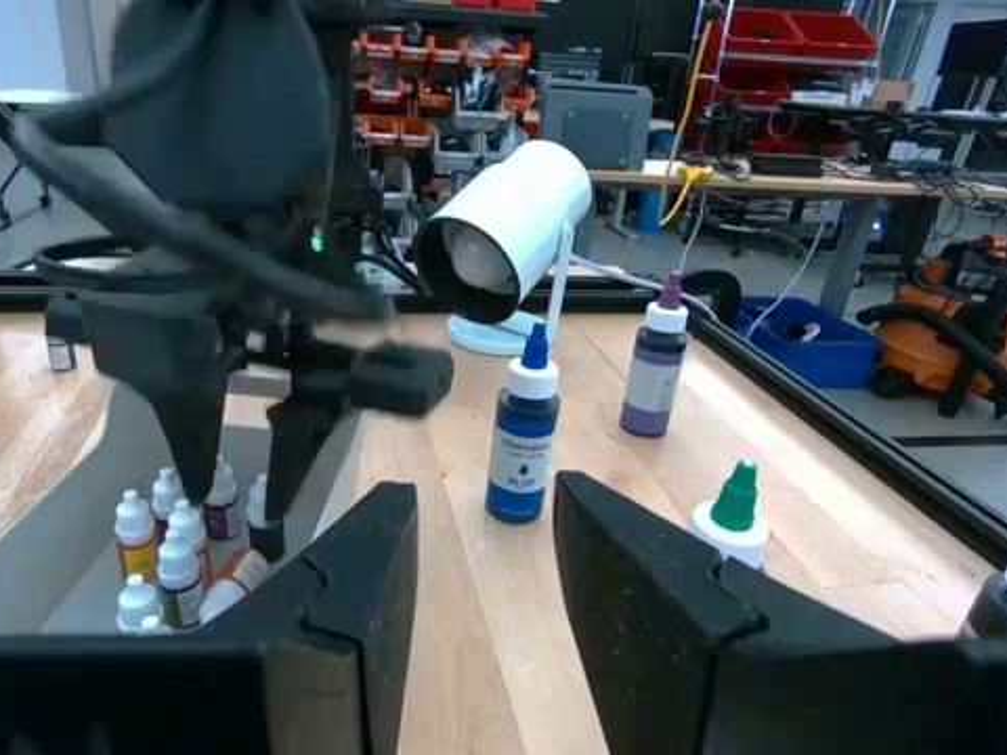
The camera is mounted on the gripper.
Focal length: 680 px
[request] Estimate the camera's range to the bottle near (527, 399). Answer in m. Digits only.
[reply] 0.351
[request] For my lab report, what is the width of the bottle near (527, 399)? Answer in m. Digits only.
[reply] 0.032
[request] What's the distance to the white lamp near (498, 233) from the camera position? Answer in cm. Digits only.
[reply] 50.8
